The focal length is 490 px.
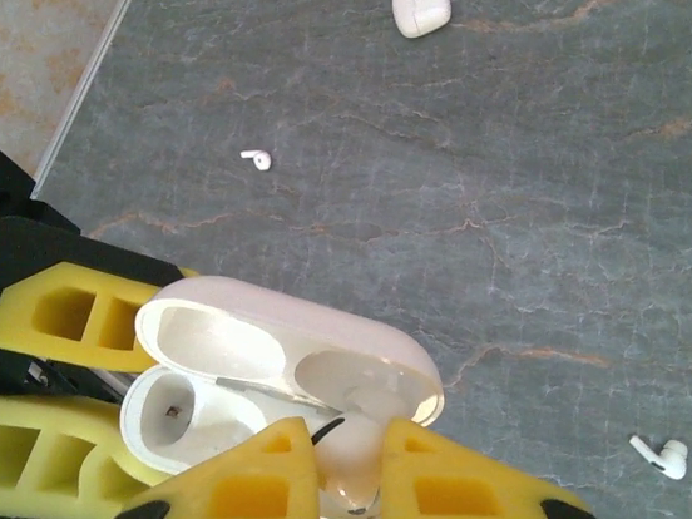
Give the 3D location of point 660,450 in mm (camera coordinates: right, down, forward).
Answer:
(201, 122, 307)

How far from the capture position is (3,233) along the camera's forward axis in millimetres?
97

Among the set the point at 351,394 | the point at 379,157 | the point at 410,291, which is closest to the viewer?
the point at 351,394

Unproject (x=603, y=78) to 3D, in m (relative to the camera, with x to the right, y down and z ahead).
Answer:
(0.188, -0.132, 0.352)

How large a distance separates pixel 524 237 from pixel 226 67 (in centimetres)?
32.5

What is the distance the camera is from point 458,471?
7.0 centimetres

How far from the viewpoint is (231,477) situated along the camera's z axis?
0.231ft

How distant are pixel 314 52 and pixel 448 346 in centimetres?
28.6

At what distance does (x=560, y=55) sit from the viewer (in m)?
0.366

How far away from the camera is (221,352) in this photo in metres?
0.097

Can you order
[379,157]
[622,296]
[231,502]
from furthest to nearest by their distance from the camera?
[379,157], [622,296], [231,502]

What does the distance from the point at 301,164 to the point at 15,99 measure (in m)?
0.385

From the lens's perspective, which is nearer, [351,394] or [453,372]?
[351,394]

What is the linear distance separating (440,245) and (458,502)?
0.314m

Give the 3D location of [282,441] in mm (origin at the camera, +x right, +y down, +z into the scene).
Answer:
(-11, 30, 81)

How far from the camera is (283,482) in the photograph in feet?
0.229

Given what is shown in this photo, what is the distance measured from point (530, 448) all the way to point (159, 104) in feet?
1.511

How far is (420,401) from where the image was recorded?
0.092 metres

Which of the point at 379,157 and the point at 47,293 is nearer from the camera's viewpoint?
the point at 47,293

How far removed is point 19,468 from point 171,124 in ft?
1.469

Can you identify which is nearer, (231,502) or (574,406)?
(231,502)

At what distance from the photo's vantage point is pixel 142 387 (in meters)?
0.100

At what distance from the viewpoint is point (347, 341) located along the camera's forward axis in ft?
0.293
